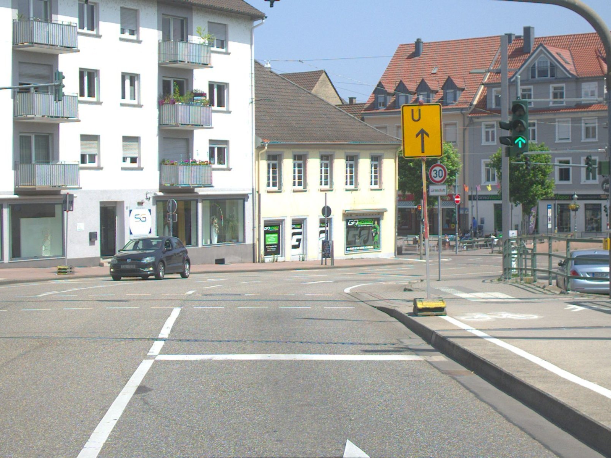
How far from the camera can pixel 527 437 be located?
9096mm

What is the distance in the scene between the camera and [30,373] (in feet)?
41.5

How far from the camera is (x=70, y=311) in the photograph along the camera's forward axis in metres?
20.9

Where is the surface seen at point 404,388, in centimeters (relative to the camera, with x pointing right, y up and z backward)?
(89, -142, -1175)

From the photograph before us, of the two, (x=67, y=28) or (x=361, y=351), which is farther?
(x=67, y=28)

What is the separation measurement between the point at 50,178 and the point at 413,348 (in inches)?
1502

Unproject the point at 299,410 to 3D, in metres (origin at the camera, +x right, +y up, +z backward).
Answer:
(-0.05, -1.40, -10.16)

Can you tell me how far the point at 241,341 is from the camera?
1619 cm

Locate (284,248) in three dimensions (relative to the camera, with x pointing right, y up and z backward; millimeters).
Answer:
(-1086, -1012, -68072)

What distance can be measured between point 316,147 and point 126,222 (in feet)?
48.3

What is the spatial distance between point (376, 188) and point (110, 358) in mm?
60263

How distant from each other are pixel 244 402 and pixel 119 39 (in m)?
47.6

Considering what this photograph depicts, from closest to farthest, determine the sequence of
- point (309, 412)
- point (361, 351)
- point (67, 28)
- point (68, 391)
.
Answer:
point (309, 412), point (68, 391), point (361, 351), point (67, 28)

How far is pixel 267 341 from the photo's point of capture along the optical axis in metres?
16.1

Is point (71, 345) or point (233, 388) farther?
point (71, 345)

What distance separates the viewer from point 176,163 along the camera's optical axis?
197 ft

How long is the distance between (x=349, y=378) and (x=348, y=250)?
59872mm

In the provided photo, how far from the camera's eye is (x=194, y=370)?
12893 mm

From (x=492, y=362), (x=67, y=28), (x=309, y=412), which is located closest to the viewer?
(x=309, y=412)

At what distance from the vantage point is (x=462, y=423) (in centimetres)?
965

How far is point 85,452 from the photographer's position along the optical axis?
833 centimetres

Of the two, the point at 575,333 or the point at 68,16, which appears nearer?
the point at 575,333

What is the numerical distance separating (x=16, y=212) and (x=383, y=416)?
43.4 metres
